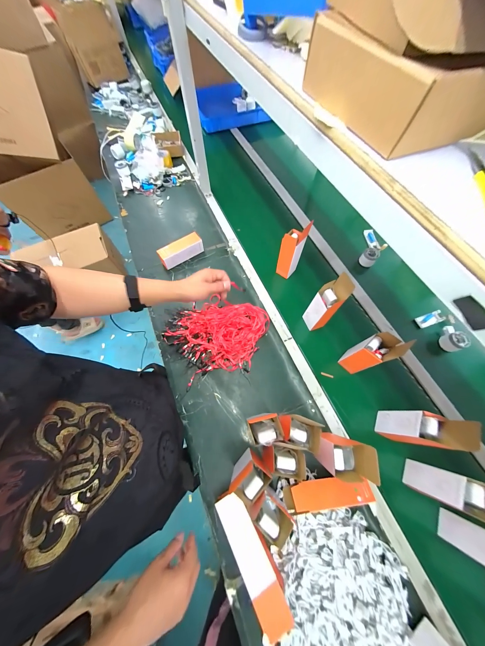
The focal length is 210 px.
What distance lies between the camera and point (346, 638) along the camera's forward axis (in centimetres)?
41.8

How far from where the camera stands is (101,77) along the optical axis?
1.43 m

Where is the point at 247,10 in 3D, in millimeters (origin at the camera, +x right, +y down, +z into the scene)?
(10, -594, 393)

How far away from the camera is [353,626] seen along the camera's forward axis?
16.69 inches

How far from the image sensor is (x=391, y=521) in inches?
21.12

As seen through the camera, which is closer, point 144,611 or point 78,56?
point 144,611

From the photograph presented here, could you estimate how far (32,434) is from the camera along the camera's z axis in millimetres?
212

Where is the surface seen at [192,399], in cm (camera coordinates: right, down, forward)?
(-15.8, 24.3, 65.9)

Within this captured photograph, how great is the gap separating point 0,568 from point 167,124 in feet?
6.13

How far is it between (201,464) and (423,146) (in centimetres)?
78.1

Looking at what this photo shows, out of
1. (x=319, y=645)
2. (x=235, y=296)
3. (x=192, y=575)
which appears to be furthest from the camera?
(x=235, y=296)

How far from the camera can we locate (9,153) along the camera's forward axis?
1.36m

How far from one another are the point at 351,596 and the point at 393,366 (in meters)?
0.57

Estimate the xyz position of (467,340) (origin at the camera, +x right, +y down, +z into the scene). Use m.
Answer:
(0.719, 0.057, 0.664)

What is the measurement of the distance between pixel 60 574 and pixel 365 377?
775 mm

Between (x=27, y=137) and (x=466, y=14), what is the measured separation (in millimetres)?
2211

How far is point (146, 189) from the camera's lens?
1074mm

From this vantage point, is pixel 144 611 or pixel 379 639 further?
pixel 379 639

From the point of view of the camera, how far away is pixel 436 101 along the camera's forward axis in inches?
8.10

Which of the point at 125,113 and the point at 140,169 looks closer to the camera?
the point at 140,169

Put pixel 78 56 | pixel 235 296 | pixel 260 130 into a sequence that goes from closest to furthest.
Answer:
pixel 235 296, pixel 260 130, pixel 78 56

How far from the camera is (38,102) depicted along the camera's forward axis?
133.1 cm

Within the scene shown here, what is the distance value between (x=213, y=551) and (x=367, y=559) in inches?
37.33
